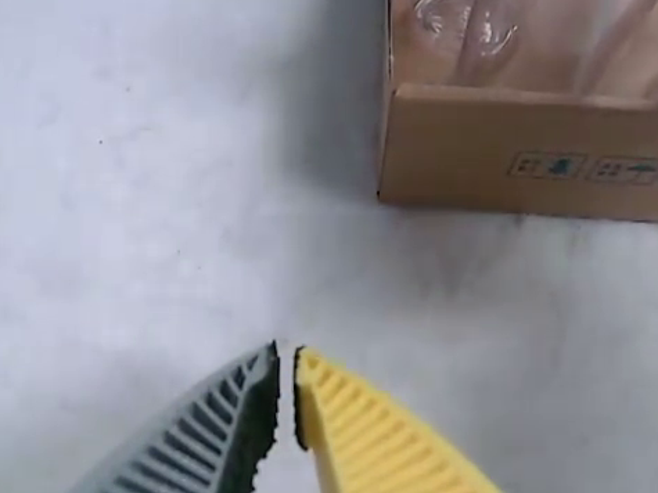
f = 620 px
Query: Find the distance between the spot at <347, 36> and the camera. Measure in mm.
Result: 231
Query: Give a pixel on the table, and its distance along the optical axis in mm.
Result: <90, 111>, 214 millimeters
